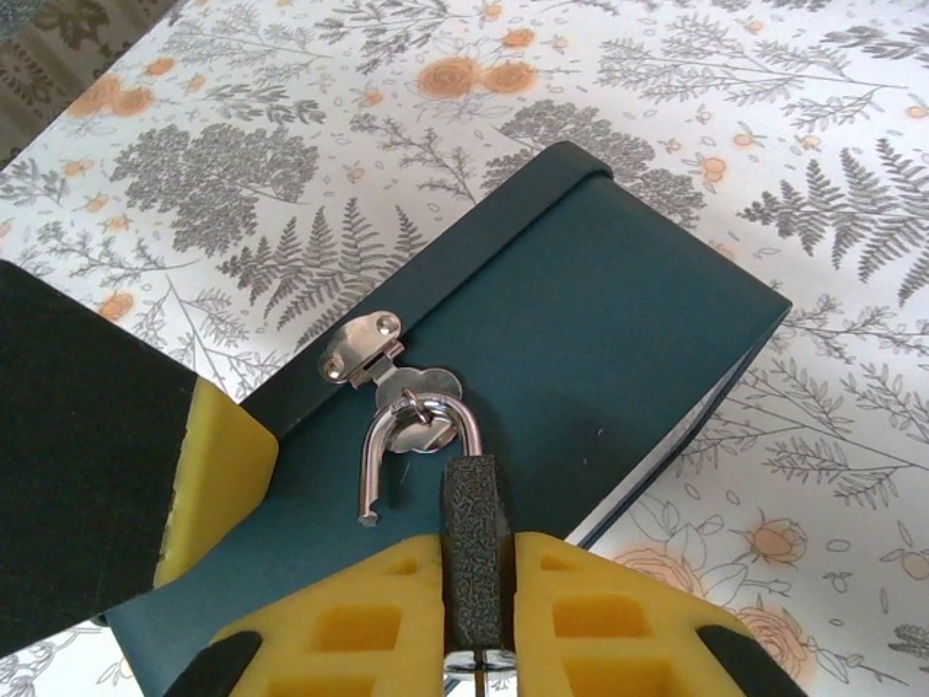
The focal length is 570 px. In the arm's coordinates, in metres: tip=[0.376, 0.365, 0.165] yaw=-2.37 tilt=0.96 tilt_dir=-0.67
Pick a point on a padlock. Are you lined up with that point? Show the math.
Padlock: pixel (476, 530)
Where the gripper would land if it went straight down: (475, 564)
Error right in the image ≈ 0.003 m
Error up in the image ≈ 0.003 m
Image right, in the arm's axes = (cos(yaw), sin(yaw)) = (cos(-2.37), sin(-2.37)) = (-0.717, -0.697)
Image up, in the arm's axes = (-sin(yaw), cos(yaw)) = (0.697, -0.717)
Move = error right * image right + error up * image up = 0.003 * (-0.717, -0.697) + 0.003 * (0.697, -0.717) = (0.000, -0.004) m
Target = tip + move = (0.376, 0.365) + (0.000, -0.004) = (0.376, 0.361) m
Distance to move = sqrt(0.000^2 + (-0.004)^2) = 0.004 m
Lined up (within 0.02 m)? 0.004 < 0.02, so yes
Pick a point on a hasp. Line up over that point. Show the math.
Hasp: pixel (363, 349)
Where the gripper would land if it went straight down: (475, 564)
Error right in the image ≈ -0.028 m
Error up in the image ≈ 0.051 m
Image right, in the arm's axes = (cos(yaw), sin(yaw)) = (cos(-2.37), sin(-2.37)) = (-0.717, -0.697)
Image up, in the arm's axes = (-sin(yaw), cos(yaw)) = (0.697, -0.717)
Move = error right * image right + error up * image up = -0.028 * (-0.717, -0.697) + 0.051 * (0.697, -0.717) = (0.056, -0.017) m
Target = tip + move = (0.376, 0.365) + (0.056, -0.017) = (0.432, 0.348) m
Distance to move = sqrt(0.056^2 + (-0.017)^2) = 0.059 m
Lined up already (within 0.02 m)? 0.059 >= 0.02, so no
